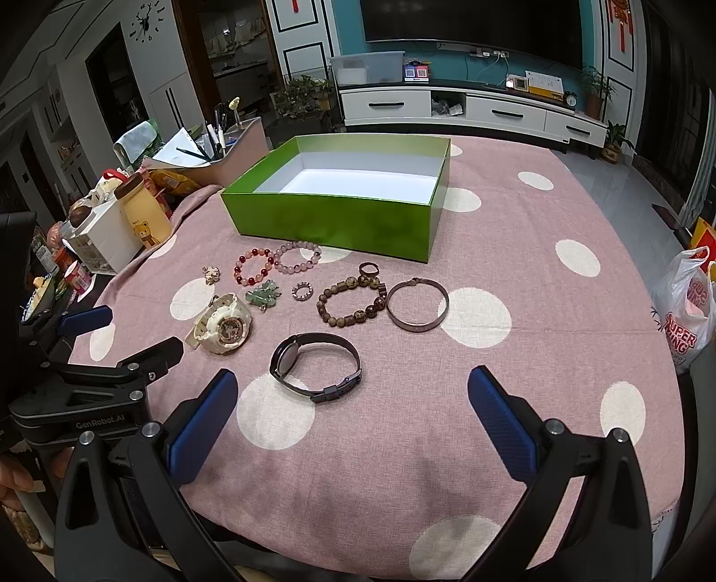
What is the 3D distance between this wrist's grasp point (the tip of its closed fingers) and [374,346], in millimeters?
113

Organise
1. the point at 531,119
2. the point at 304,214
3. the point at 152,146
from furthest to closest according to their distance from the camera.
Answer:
1. the point at 531,119
2. the point at 152,146
3. the point at 304,214

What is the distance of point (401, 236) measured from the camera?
0.277 meters

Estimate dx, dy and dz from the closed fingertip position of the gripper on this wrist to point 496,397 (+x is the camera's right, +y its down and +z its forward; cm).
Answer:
(5.0, 0.2, -4.6)

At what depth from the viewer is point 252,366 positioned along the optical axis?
241mm

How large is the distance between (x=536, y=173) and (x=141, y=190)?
2.389 feet

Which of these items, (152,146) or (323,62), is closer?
(152,146)

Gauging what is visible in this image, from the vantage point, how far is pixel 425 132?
1.678m

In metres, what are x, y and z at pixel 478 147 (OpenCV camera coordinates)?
(0.266, -0.305, 0.489)

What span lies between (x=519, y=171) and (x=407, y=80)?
1562mm

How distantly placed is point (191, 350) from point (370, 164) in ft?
1.284

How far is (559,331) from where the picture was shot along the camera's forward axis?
0.214 m

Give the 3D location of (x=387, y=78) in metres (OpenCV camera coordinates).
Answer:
(0.221, -1.401, 1.418)

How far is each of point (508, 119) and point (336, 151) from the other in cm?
172.0

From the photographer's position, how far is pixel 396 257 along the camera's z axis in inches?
12.08

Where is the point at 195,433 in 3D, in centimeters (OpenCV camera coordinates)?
(-5.2, 4.6, 7.0)

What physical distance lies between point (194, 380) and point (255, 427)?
0.291 feet

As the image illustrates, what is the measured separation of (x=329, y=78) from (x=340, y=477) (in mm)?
2316

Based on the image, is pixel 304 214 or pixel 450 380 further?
pixel 304 214

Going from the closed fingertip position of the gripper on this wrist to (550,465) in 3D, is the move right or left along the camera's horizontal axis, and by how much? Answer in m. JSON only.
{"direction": "right", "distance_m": 0.052}

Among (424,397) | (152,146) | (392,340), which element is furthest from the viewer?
(152,146)

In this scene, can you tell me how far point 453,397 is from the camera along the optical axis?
198 mm

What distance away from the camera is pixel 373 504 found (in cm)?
15.3

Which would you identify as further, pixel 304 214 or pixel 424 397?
pixel 304 214

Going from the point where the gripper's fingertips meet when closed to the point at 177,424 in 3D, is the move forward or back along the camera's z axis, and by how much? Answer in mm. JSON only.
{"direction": "back", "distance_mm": 62}

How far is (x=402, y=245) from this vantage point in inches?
11.30

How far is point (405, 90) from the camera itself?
1428mm
